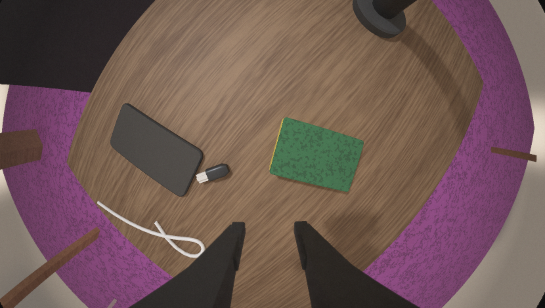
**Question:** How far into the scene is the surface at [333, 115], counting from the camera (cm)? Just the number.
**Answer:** 23.4

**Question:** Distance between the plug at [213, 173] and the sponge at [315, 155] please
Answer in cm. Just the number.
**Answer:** 12.3

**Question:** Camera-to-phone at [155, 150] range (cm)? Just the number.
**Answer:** 22.6

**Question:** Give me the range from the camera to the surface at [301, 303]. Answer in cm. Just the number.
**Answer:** 28.4

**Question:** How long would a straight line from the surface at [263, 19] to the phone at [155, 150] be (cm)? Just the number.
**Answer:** 22.8

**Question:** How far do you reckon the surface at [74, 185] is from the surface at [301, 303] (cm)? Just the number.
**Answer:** 220.4

